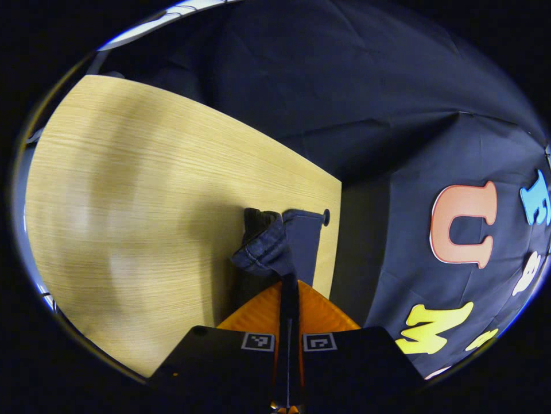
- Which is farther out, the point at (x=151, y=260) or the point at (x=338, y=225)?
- The point at (x=338, y=225), by depth.
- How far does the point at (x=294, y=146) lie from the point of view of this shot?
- The point at (x=294, y=146) sits about 72.4cm away.
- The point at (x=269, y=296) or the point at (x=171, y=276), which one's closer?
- The point at (x=269, y=296) is the nearer one.
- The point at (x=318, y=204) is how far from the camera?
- About 48.5cm from the camera.
